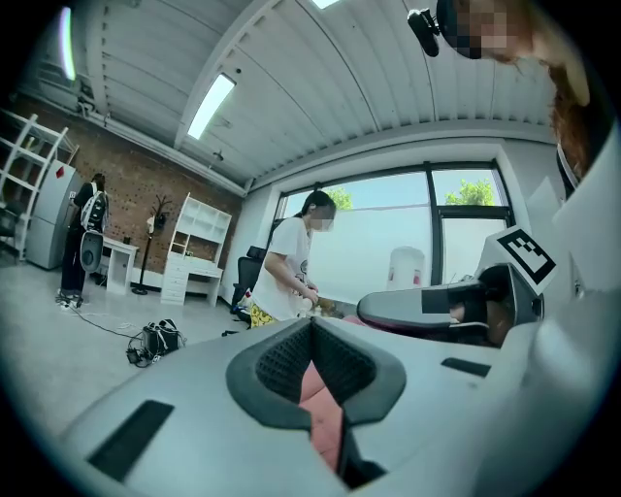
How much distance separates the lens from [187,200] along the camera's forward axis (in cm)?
256.4

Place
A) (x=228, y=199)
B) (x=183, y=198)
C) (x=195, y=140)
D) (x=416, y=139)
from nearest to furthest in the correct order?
(x=416, y=139) < (x=195, y=140) < (x=183, y=198) < (x=228, y=199)

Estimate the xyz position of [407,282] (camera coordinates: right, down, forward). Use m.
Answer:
(0.765, 0.317, 1.037)

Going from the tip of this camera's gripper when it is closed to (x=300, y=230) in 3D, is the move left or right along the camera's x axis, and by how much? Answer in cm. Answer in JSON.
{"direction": "left", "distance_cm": 7.4}

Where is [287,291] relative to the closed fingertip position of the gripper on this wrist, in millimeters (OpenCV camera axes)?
(-150, 233, 731)

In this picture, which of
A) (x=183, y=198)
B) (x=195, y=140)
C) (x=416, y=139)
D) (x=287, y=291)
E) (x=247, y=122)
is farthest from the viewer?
(x=183, y=198)

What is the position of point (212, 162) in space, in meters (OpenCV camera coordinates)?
(-2.484, -2.024, 2.983)

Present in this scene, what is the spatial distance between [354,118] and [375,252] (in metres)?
1.913

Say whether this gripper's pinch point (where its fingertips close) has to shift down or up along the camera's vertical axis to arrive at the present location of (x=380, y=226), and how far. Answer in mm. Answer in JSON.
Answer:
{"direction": "up", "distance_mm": 291}

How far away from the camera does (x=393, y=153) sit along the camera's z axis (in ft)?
5.647

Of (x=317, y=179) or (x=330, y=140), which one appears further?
(x=317, y=179)

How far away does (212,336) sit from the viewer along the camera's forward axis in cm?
159.5

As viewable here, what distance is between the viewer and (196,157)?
275.7cm

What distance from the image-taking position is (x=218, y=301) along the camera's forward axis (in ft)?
10.160

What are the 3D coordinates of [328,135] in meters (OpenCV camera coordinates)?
(0.270, -1.729, 2.030)

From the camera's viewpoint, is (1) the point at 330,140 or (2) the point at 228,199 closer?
(1) the point at 330,140

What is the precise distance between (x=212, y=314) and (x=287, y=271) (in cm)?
253.9

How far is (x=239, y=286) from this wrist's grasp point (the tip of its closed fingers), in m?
1.766

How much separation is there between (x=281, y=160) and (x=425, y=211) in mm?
2748

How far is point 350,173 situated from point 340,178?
9.64 inches

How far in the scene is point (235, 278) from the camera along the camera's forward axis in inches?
121.87

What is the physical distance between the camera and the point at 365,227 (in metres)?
2.079

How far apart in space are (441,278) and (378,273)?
2.471 feet

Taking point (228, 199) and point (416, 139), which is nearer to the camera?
point (416, 139)

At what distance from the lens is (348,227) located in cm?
224.3

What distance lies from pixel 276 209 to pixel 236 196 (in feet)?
4.690

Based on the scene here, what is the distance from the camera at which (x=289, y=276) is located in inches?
30.90
